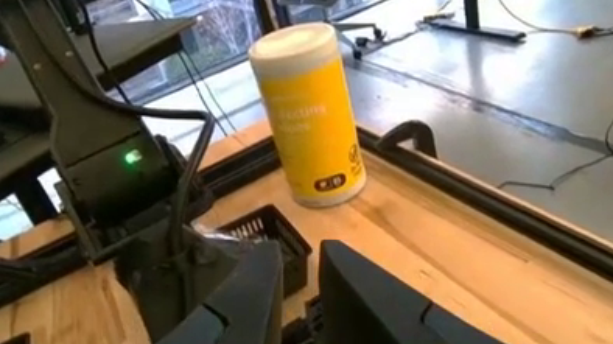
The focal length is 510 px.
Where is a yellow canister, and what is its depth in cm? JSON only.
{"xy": [296, 59], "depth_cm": 55.9}
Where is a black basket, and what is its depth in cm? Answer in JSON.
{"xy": [265, 224], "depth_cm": 60.1}
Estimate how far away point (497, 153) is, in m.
2.103
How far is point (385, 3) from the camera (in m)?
4.043
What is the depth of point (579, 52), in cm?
262.1
